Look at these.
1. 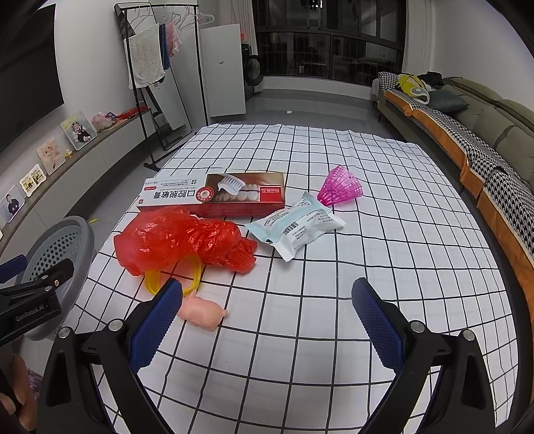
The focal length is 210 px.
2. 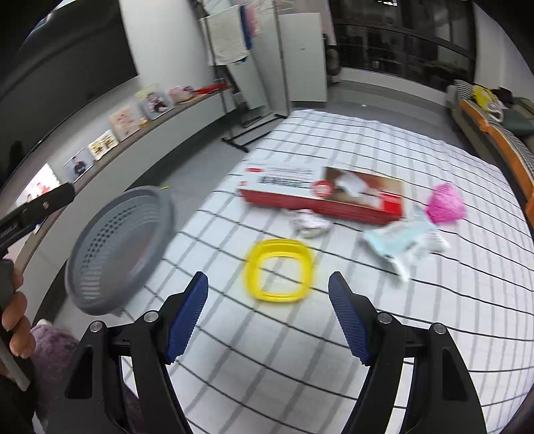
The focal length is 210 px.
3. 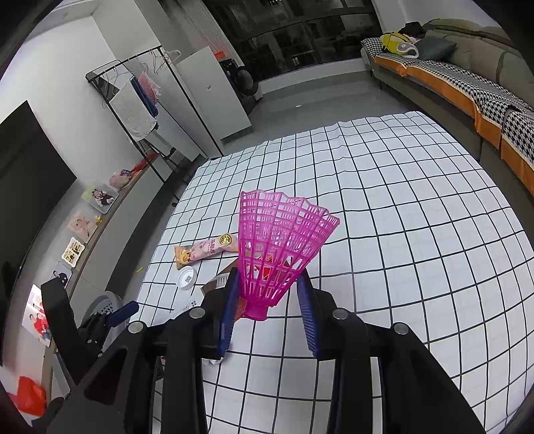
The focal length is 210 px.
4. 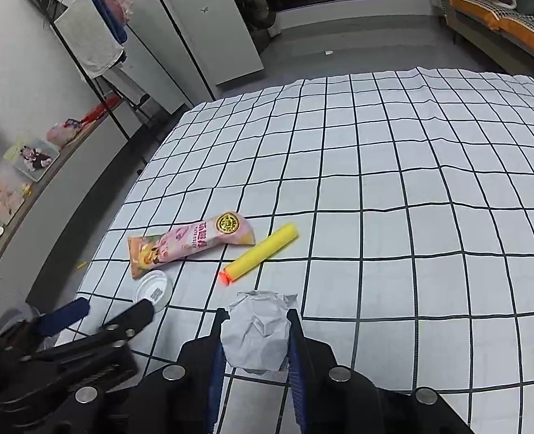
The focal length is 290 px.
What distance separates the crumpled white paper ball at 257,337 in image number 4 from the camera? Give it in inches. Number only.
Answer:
3.9
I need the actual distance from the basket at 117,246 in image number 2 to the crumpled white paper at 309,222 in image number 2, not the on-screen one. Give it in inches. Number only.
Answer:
17.2
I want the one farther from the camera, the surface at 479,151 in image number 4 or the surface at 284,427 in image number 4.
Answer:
surface at 479,151 in image number 4
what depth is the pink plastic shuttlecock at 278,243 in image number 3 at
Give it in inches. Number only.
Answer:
4.0
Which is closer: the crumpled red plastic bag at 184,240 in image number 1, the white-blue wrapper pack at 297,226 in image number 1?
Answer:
crumpled red plastic bag
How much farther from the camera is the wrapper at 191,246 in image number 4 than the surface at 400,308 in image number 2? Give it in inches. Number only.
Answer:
2.6
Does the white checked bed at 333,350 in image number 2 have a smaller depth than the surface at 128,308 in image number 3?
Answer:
Yes
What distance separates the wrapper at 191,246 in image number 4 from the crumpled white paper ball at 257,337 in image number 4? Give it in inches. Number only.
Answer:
6.0
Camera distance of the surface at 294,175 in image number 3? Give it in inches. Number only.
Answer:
15.1
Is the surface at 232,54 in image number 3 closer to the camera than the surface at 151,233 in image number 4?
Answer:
No
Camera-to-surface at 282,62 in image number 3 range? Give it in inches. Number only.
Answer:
94.7
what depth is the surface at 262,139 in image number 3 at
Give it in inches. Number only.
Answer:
65.5
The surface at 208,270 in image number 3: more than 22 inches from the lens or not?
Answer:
No
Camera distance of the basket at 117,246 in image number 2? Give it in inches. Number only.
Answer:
15.4
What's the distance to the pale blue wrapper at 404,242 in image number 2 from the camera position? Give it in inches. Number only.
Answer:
7.3
